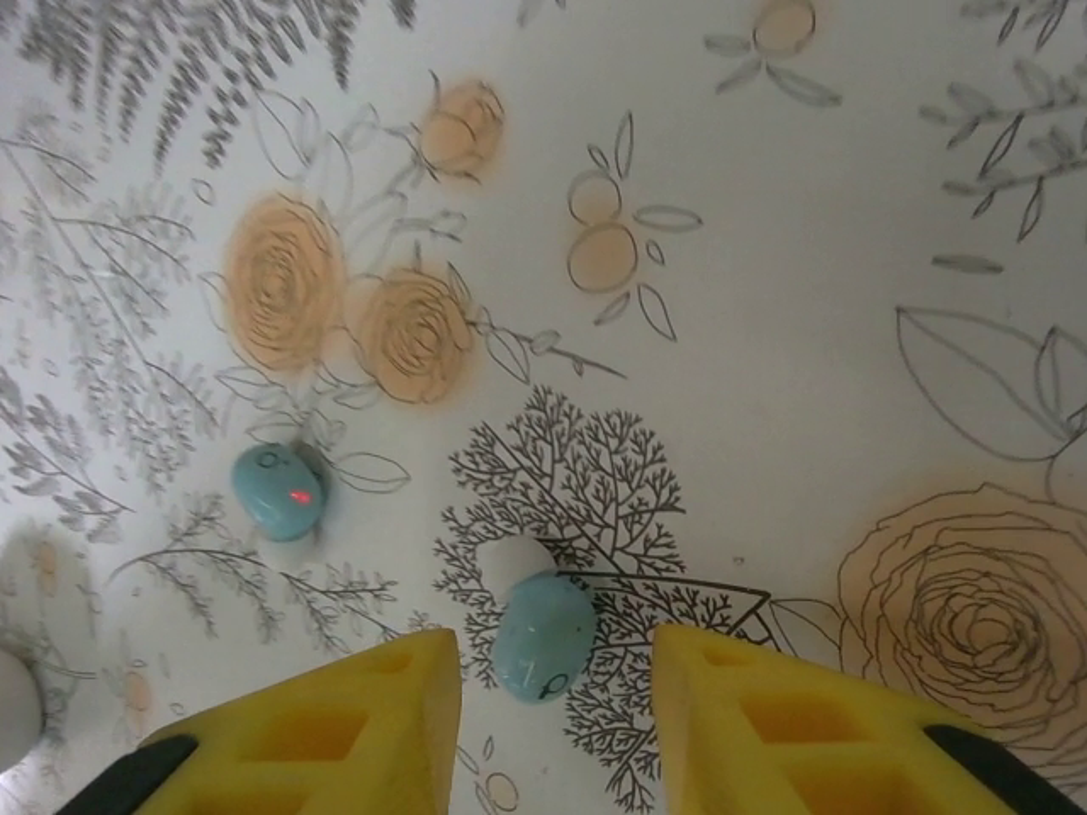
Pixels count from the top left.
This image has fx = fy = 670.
If you swept your eyes down from the top edge of the picture, which of the lit earbud at pixel x=275, y=489 or the tipped earbud at pixel x=544, y=637 would you come to first?
Answer: the lit earbud
After mirroring the image horizontally, which of the two has the smaller x coordinate, the lit earbud at pixel x=275, y=489 or the tipped earbud at pixel x=544, y=637?
Answer: the tipped earbud
After a horizontal mirror of the image, is the lit earbud at pixel x=275, y=489 found to the left or right of the tipped earbud at pixel x=544, y=637?
Answer: right
